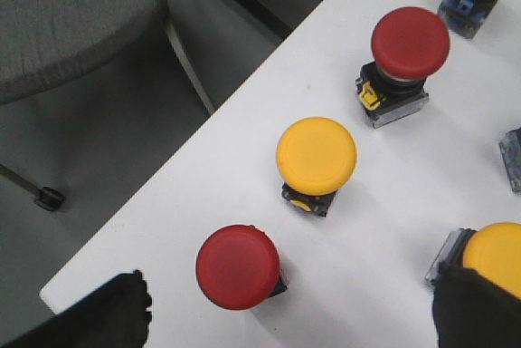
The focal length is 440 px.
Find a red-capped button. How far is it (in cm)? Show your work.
Pixel: (411, 40)
Edges: (371, 43), (449, 43)
Size in pixels = 449 - 371 = 78 px
True size ≈ 3.7 cm
Depth = focal length × true size / size in pixels = 440 × 3.7 / 78 = 20.9 cm
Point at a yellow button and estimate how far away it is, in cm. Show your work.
Pixel: (317, 149)
Edges: (277, 156), (355, 156)
Size in pixels = 355 - 277 = 78 px
True size ≈ 3.7 cm
Depth = focal length × true size / size in pixels = 440 × 3.7 / 78 = 20.9 cm
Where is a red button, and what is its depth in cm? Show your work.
Pixel: (238, 258)
Edges: (238, 225), (238, 309)
Size in pixels = 309 - 225 = 84 px
True size ≈ 3.7 cm
Depth = focal length × true size / size in pixels = 440 × 3.7 / 84 = 19.4 cm
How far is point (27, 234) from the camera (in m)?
1.04
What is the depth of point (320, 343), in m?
0.26
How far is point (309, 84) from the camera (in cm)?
29.4
